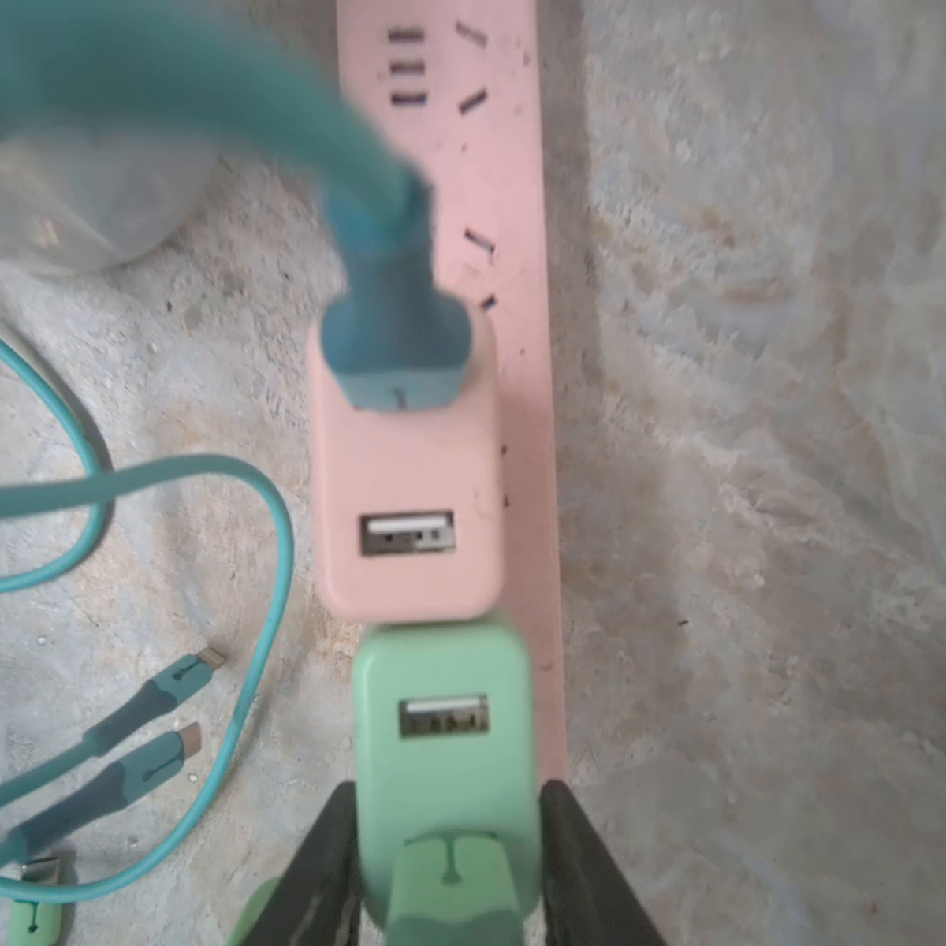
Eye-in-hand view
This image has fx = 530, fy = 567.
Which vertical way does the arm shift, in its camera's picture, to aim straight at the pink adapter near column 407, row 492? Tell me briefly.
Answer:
Looks like up.
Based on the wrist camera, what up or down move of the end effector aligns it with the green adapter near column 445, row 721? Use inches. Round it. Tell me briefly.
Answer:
Jog 1 inch up.
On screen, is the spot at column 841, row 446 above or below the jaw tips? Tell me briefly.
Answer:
In the image, the spot at column 841, row 446 is above the jaw tips.
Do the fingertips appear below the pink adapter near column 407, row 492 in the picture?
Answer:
Yes.
